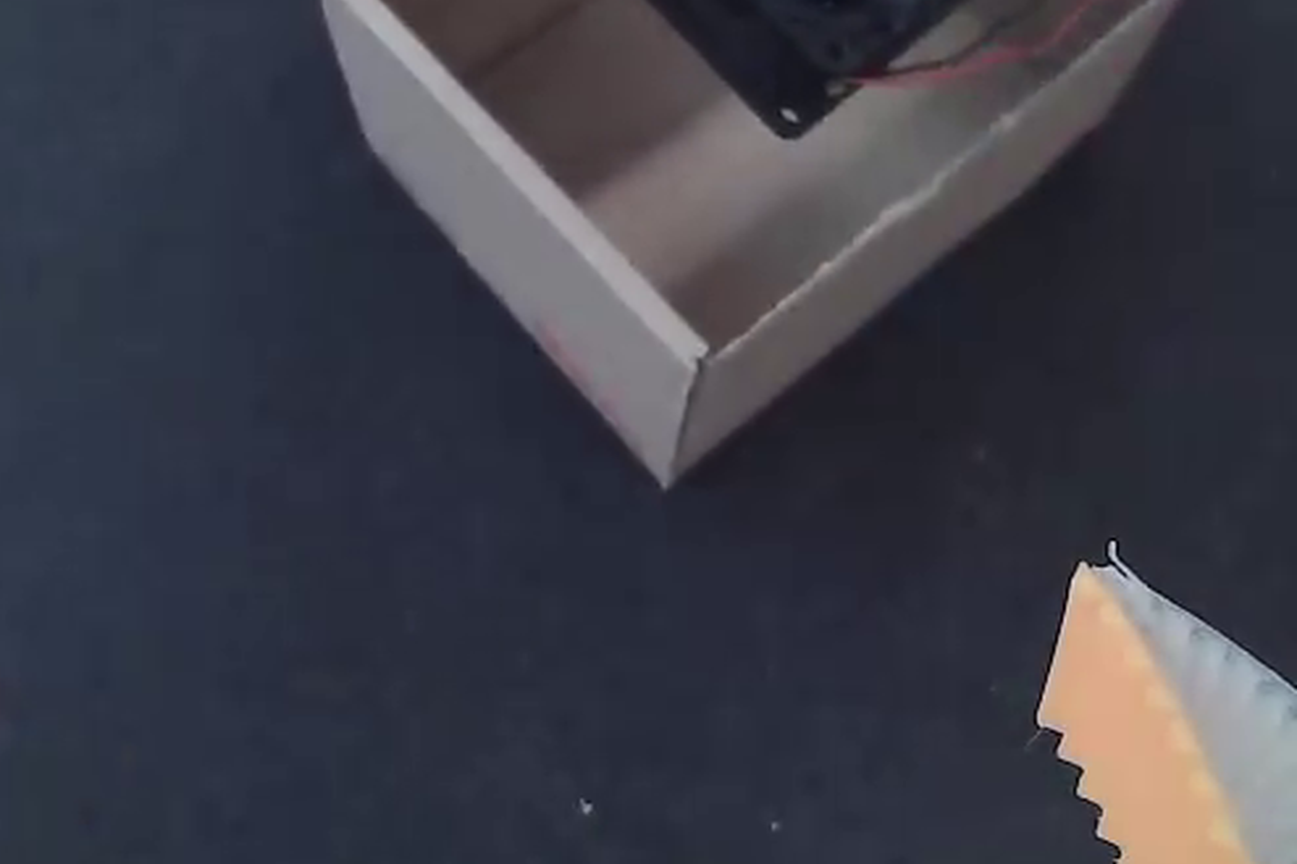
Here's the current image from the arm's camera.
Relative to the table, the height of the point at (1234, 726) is 25 centimetres.
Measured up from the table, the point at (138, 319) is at 0 centimetres.
